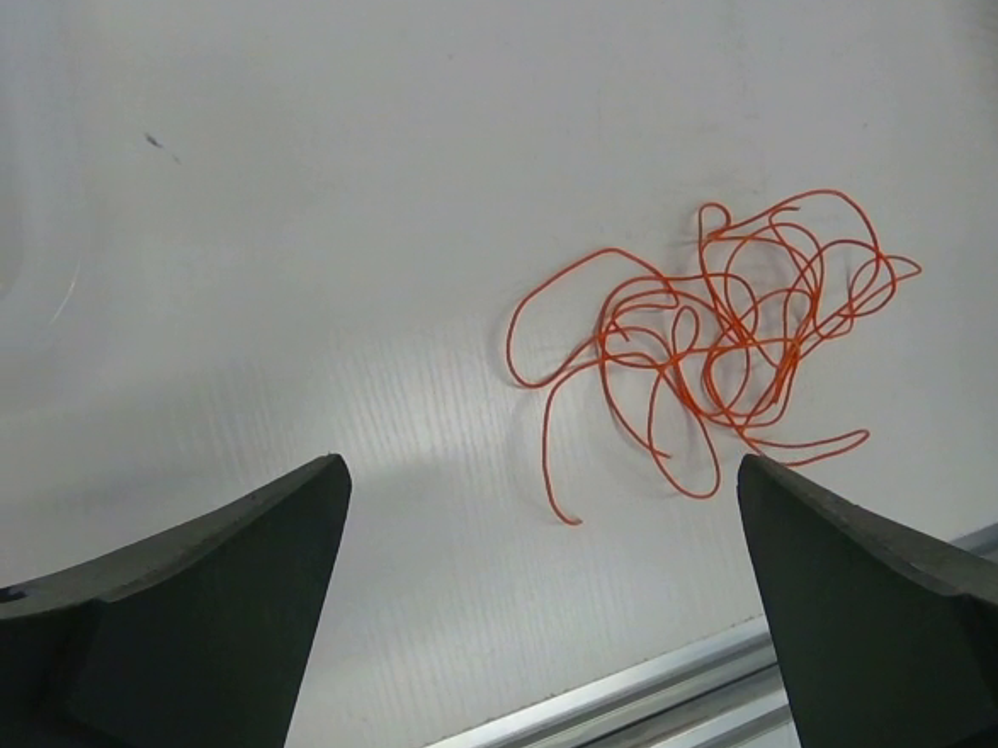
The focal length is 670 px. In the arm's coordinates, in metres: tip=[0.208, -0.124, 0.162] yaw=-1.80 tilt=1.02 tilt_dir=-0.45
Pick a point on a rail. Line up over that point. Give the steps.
Rail: pixel (680, 723)
Spot straight below the gripper: (406, 471)
Error right in the picture ≈ 0.142 m
Error up in the picture ≈ -0.128 m
Picture right, in the arm's axes = (cos(yaw), sin(yaw)) = (cos(-1.80), sin(-1.80)) = (-0.227, -0.974)
Picture up, in the arm's axes = (-sin(yaw), cos(yaw)) = (0.974, -0.227)
Move = error right × picture right + error up × picture up = 0.142 × (-0.227, -0.974) + (-0.128) × (0.974, -0.227) = (-0.157, -0.109) m
Goal = tip + move = (0.208, -0.124) + (-0.157, -0.109) = (0.051, -0.233) m
Distance to move = √((-0.157)² + (-0.109)²) = 0.191 m
Already lined up (within 0.02 m)? 0.191 ≥ 0.02, so no
